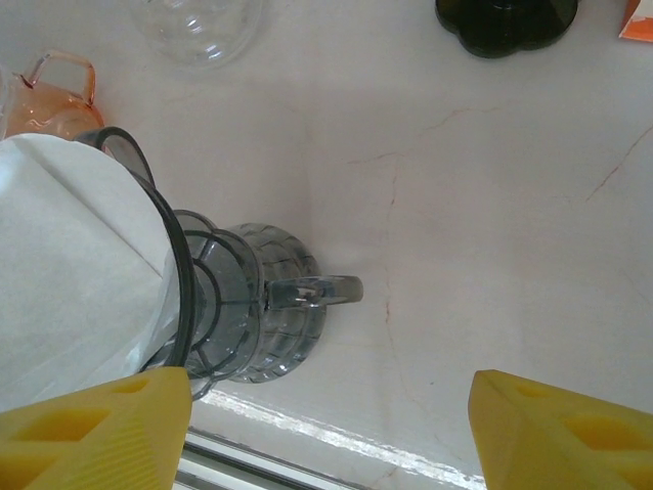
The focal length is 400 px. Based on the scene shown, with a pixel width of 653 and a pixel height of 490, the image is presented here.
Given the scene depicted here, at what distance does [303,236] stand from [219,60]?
16.9cm

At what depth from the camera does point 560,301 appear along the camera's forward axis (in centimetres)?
25.1

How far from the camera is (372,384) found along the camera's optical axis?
27.2cm

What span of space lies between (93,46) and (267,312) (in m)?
0.330

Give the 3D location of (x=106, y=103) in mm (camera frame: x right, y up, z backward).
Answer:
(-197, 127, -358)

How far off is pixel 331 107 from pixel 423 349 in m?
0.188

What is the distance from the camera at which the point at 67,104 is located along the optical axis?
31.9cm

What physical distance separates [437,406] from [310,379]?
8.7 cm

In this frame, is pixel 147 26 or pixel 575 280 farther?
pixel 147 26

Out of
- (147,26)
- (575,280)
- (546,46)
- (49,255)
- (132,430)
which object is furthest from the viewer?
(147,26)

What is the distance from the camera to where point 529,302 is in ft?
0.837

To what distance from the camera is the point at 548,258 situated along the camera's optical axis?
0.840 ft

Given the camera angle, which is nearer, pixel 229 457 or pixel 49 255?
pixel 49 255

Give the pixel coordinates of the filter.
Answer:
(71,276)

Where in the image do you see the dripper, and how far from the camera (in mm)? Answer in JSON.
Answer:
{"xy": [250, 308], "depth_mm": 197}

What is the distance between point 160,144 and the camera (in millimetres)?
339

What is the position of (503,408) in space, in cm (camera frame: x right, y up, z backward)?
(3.4, -3.2, -7.8)

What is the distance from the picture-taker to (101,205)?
0.146 m

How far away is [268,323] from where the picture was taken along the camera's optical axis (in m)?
0.215
